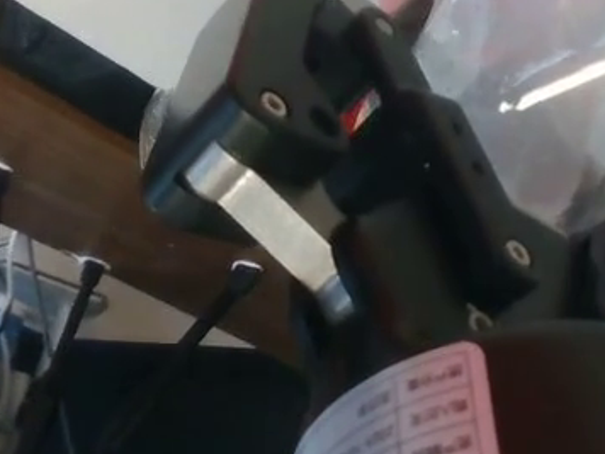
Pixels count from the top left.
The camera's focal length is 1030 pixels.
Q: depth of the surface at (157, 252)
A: About 107.0 centimeters
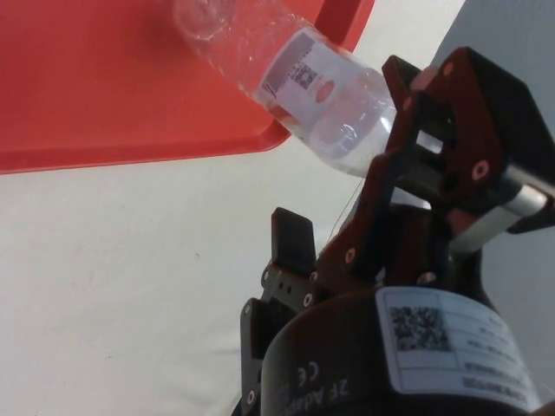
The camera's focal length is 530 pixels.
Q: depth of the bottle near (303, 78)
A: About 30.1 centimeters
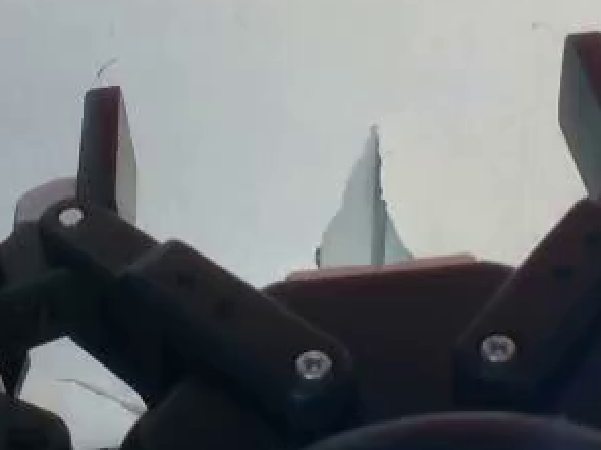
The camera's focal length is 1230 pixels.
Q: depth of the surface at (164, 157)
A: About 71.3 centimeters
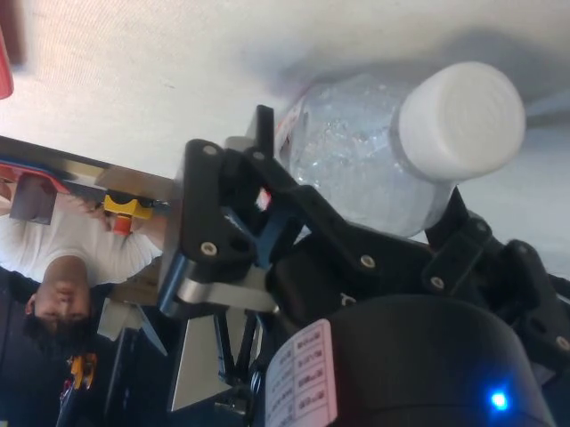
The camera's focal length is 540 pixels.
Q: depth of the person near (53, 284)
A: About 185.6 centimeters
